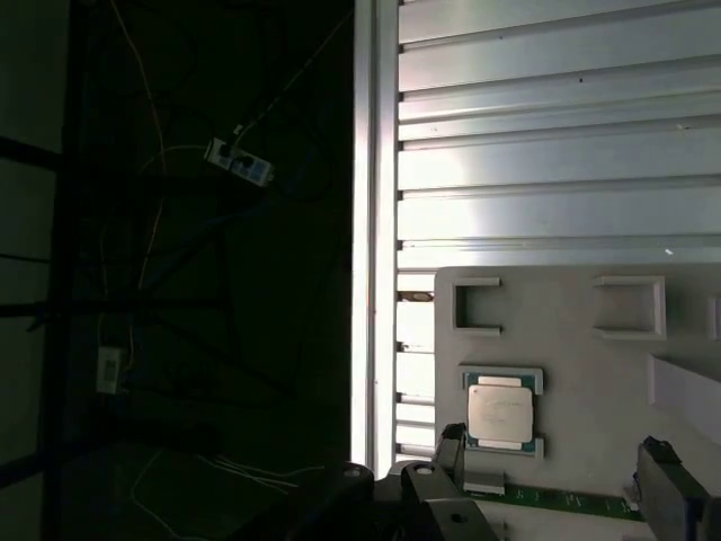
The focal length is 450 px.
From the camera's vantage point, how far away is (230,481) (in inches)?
50.12

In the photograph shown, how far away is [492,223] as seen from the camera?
328mm

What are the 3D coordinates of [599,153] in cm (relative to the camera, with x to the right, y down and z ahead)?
(16.7, -8.7, 30.6)

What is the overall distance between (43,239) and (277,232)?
71.1 centimetres

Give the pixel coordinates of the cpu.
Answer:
(504, 411)

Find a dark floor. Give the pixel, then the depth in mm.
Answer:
(170, 283), 1358 mm

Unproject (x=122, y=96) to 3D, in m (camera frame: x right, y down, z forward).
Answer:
(-0.769, -0.595, 1.439)

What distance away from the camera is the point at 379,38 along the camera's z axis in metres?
0.362

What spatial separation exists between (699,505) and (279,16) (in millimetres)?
1441

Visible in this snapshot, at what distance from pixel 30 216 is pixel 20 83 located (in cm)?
41.2

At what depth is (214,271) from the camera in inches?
51.50

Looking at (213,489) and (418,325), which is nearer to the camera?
(418,325)

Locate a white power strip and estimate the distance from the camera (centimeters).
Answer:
(239, 161), 129.4 centimeters

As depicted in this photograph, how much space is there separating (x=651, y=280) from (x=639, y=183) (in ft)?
0.256

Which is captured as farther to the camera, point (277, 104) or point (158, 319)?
point (158, 319)

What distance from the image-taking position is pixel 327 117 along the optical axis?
121.0 centimetres

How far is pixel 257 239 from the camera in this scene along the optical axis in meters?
1.267

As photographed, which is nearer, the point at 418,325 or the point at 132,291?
the point at 418,325

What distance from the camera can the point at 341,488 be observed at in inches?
4.24

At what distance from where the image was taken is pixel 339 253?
1183 millimetres
